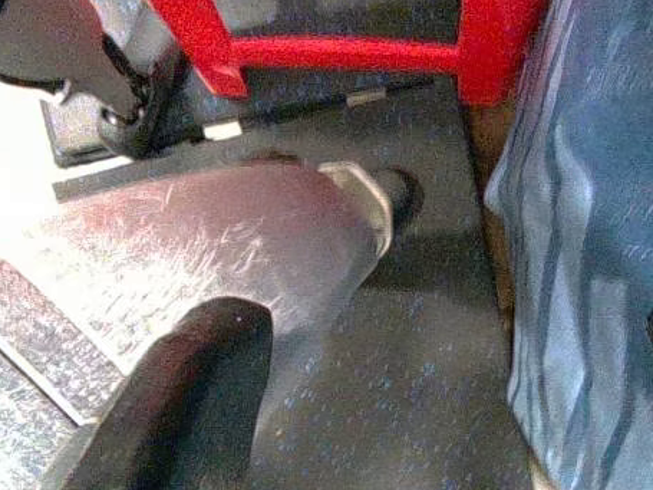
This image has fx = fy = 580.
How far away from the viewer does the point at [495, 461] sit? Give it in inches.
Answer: 24.3 inches from the camera.
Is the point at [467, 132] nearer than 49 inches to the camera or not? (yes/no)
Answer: Yes.
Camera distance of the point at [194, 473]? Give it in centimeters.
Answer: 6.5 centimeters or so.
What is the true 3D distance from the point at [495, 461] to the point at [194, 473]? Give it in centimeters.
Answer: Around 62.6 centimeters.
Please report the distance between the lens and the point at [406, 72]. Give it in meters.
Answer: It's about 0.599 meters away.
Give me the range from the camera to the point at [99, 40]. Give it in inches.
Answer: Close to 20.5 inches.
